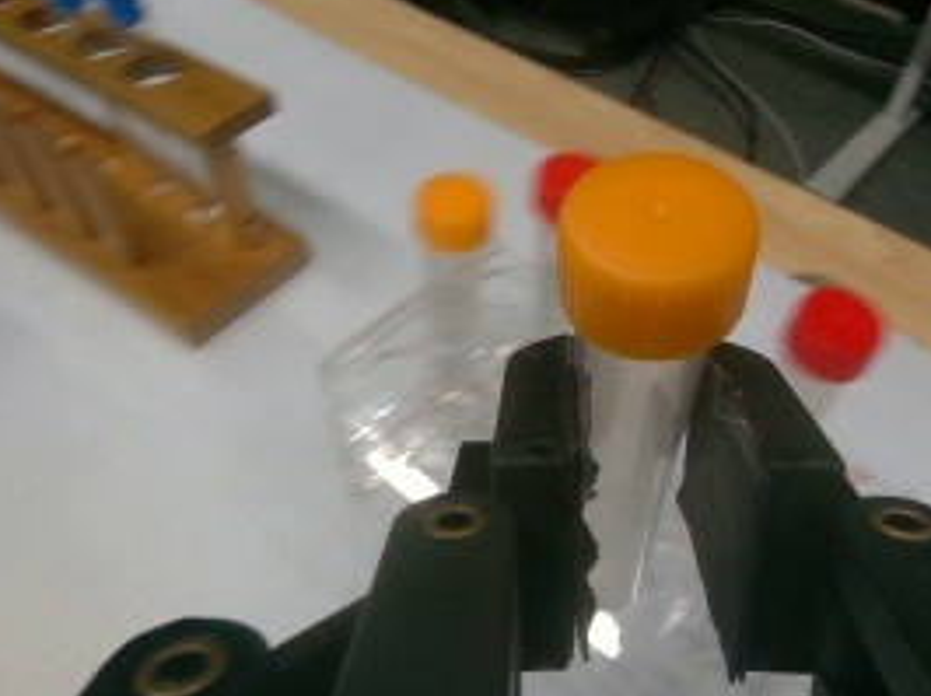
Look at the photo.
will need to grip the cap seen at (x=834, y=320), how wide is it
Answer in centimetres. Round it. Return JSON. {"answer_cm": 2}
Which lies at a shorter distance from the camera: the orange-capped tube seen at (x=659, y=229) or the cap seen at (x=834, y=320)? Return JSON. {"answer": "orange-capped tube"}
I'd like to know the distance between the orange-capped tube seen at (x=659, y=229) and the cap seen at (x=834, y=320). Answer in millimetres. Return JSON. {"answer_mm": 120}
